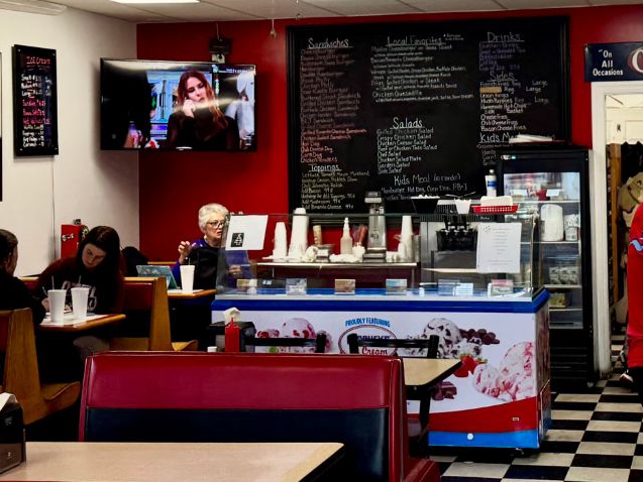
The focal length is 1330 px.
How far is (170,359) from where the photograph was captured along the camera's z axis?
11.6ft

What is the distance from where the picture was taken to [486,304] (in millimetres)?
5748

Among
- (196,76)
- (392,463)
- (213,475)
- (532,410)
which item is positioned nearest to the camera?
(213,475)

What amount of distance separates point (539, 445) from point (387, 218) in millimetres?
1442

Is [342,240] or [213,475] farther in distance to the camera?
[342,240]

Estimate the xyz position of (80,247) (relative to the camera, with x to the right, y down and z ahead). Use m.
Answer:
(-1.30, 0.04, 7.32)

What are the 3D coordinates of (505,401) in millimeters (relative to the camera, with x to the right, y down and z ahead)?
(819, 717, 5858)

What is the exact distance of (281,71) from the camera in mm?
9547

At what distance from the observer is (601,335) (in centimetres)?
842

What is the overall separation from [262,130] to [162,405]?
6.27 meters

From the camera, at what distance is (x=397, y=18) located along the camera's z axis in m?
9.21

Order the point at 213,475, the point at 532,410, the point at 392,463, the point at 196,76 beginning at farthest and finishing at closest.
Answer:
the point at 196,76 > the point at 532,410 > the point at 392,463 > the point at 213,475

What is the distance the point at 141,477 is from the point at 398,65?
682cm

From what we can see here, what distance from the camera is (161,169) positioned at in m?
9.97

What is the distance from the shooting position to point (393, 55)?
9261 mm

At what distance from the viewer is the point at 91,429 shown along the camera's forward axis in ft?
11.7

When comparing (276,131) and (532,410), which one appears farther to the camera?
(276,131)

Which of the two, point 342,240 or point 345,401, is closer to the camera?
point 345,401

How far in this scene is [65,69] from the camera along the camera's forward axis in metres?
8.91

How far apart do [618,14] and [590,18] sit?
19 cm

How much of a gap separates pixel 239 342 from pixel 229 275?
1.31 metres

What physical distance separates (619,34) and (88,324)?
13.9 ft

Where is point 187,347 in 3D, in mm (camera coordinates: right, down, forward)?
(-700, 560, 7040)
